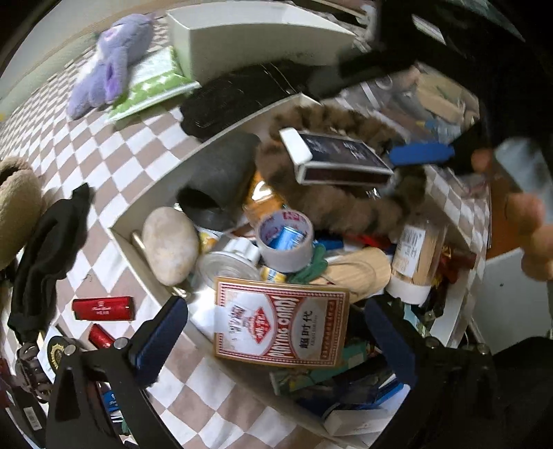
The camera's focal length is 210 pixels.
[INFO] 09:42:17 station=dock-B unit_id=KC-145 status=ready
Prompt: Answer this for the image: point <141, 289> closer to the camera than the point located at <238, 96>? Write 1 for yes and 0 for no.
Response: 1

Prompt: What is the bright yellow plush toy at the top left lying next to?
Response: The plush is purple, not yellow; it's by a green and white packet.

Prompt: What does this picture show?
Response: A black two-fingered gripper reaches over a pale bin crammed with assorted small items, on a checked cloth with more objects scattered around.

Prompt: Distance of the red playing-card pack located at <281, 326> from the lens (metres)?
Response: 0.121 metres.

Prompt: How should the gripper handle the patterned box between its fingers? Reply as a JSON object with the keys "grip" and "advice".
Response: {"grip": "light, on opposite sides", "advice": "Squeeze gently so the box isn't crushed, and lift it straight up clear of the clutter."}

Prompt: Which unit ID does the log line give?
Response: KC-145

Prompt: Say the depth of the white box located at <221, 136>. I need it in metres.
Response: 0.172 metres.

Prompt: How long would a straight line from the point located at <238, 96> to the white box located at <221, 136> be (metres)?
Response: 0.093 metres.

